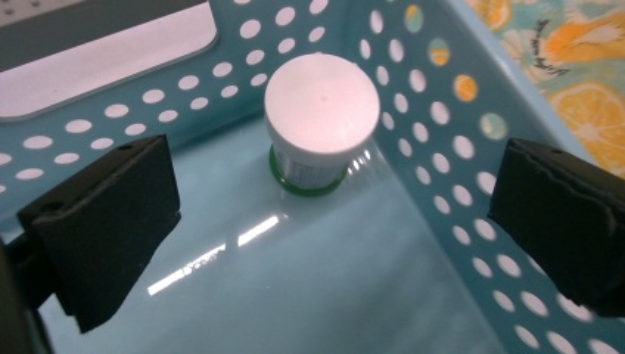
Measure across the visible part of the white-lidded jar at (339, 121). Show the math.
Physical size ≈ 3.8 cm
Opposite edges: (268, 128), (378, 118)
Size in the image = √((378 − 268)² + (128 − 118)²) = 110 px
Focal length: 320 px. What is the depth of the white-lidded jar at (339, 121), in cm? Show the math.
Depth = focal length × physical size / size in the image = 320 × 3.8 / 110 = 11.1 cm
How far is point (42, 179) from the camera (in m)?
0.14
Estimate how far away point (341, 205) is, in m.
0.16
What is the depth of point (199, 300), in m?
0.14
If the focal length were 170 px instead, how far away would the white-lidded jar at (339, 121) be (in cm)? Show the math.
Depth = focal length × physical size / size in the image = 170 × 3.8 / 110 = 5.9 cm
